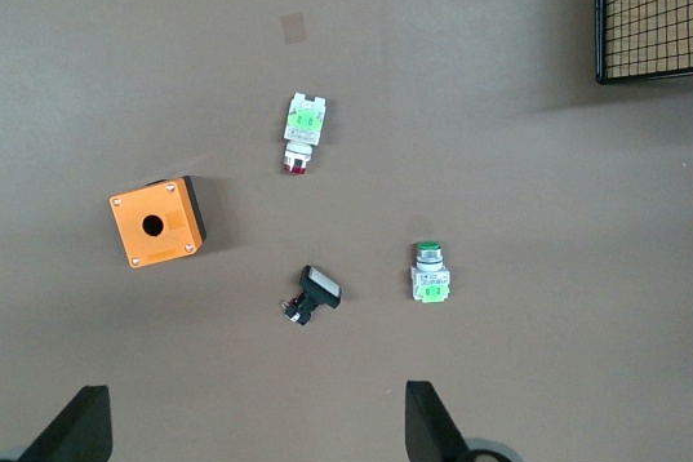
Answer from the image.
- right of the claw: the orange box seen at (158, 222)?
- No
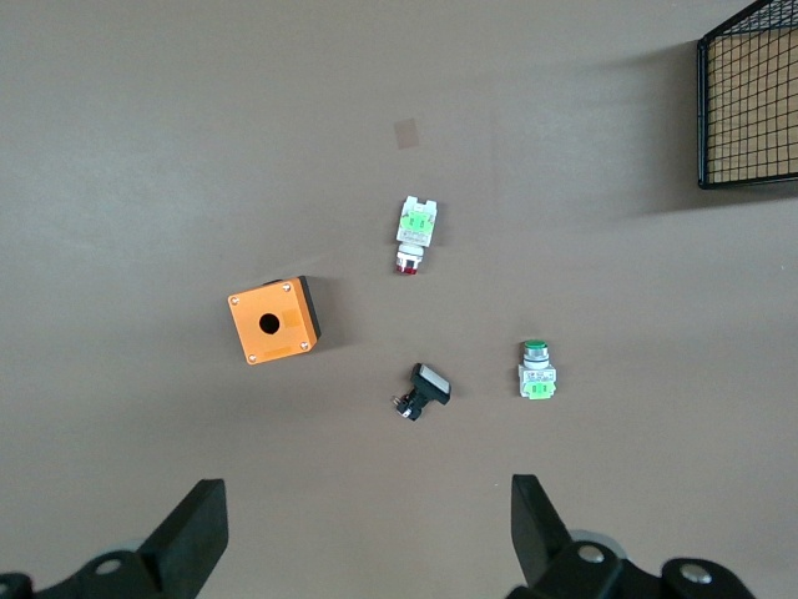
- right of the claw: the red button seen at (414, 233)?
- Yes
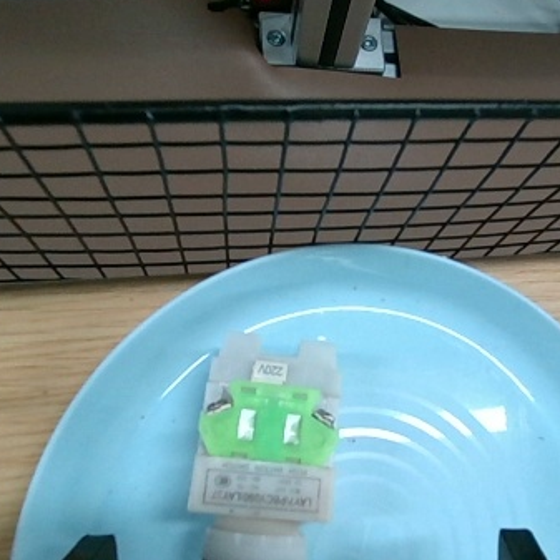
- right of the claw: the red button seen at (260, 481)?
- No
